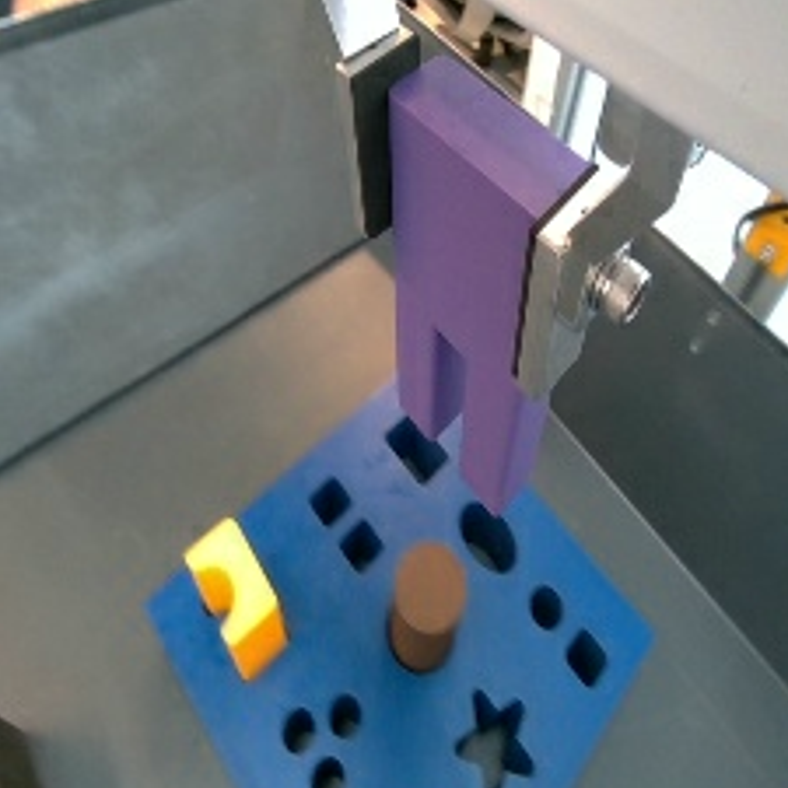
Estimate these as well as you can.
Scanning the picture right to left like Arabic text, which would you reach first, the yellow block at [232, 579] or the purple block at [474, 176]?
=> the purple block
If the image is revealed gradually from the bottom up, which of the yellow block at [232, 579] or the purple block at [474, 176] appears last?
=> the purple block
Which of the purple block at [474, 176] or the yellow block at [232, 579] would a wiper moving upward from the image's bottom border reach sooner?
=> the yellow block
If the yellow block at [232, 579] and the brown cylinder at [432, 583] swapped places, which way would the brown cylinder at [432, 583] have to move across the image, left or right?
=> left
